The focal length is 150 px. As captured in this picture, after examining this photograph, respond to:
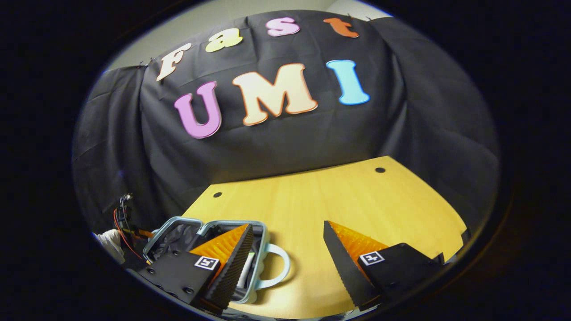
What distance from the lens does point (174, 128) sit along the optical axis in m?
0.657

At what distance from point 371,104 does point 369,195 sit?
1.798 feet

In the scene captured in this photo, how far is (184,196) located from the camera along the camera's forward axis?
32.51 inches

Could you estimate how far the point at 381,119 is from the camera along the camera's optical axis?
2.125 feet

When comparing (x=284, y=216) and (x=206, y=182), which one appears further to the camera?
(x=206, y=182)

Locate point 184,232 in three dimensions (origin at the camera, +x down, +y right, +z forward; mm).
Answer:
(313, -406, 398)

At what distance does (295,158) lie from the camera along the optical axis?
28.86 inches

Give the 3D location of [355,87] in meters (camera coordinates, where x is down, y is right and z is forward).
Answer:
(-0.458, 0.362, 0.583)

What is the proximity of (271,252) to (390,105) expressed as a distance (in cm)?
99.7

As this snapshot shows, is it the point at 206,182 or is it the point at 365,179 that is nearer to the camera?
the point at 365,179

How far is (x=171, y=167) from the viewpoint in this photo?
0.743 metres

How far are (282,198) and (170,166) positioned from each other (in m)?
0.803

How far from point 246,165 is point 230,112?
334 millimetres

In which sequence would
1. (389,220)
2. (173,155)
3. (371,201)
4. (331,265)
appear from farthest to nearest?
(173,155) > (371,201) > (389,220) > (331,265)

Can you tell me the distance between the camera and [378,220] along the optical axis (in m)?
0.356

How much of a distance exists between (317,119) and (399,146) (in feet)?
1.971

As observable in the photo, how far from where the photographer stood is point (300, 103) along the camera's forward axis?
2.060 feet

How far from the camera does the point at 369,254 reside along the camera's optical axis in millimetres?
68

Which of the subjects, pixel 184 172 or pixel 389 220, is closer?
pixel 389 220

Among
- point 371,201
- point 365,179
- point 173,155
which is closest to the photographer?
point 371,201

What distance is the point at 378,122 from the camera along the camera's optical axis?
2.148 ft

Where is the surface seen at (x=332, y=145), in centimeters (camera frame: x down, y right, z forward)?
(-10.9, 23.7, 70.6)

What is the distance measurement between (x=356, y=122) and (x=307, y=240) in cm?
65.9
